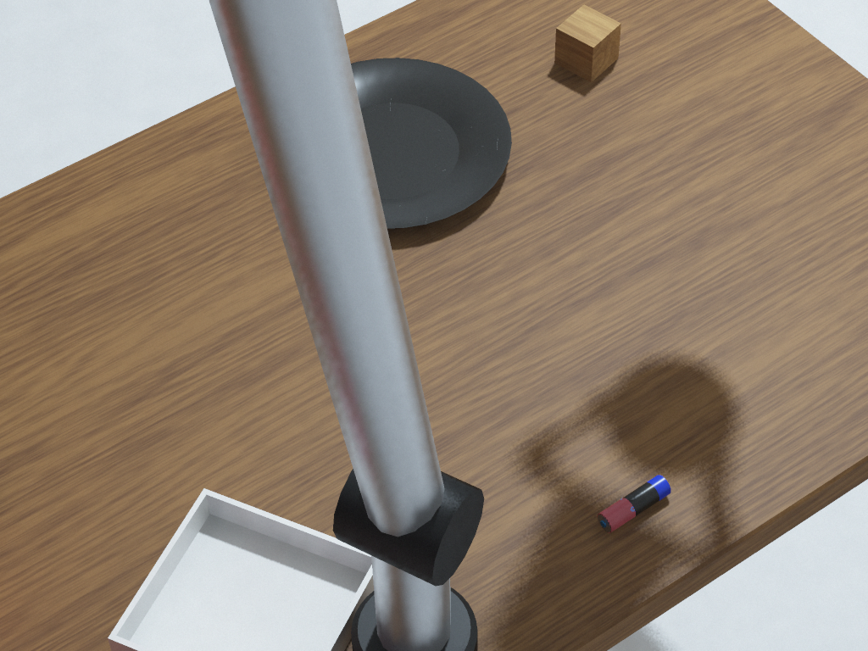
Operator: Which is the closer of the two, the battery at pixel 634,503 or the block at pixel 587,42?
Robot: Should be the battery.
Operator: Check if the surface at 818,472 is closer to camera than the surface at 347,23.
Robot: Yes.
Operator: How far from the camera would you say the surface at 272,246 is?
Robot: Roughly 136 centimeters.
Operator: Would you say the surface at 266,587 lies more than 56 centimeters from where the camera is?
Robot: Yes.
